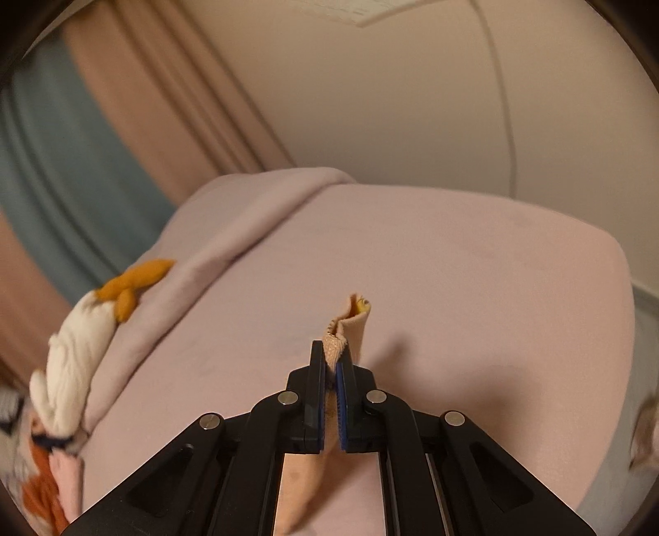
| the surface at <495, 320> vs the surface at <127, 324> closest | the surface at <495, 320> |
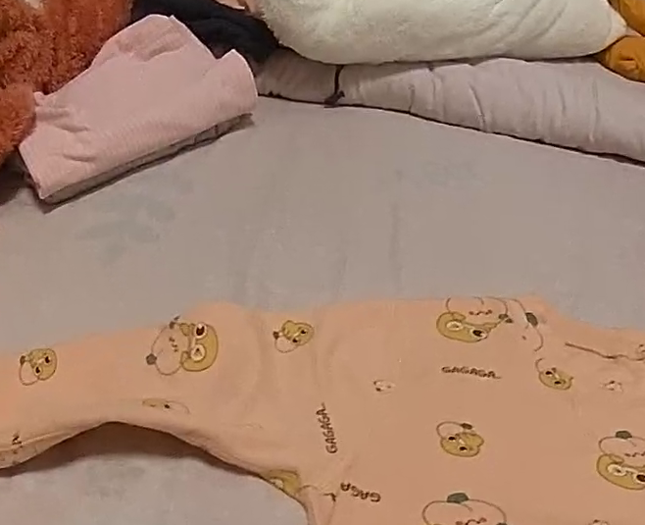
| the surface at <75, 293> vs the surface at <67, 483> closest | the surface at <67, 483> |
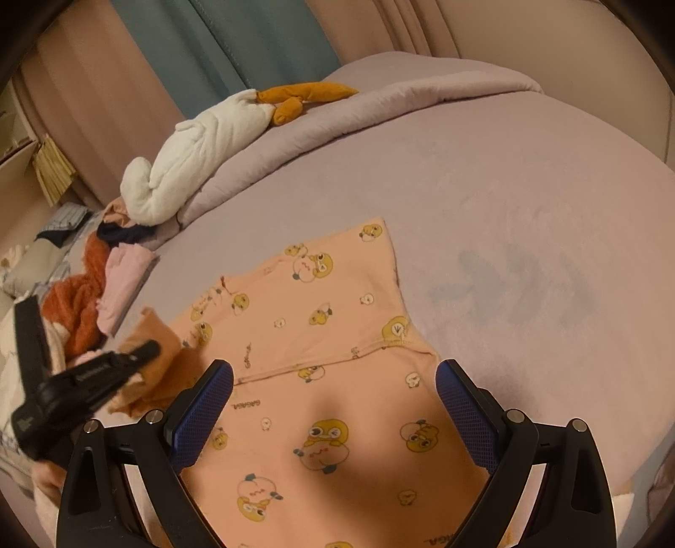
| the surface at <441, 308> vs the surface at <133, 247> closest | the surface at <441, 308> |
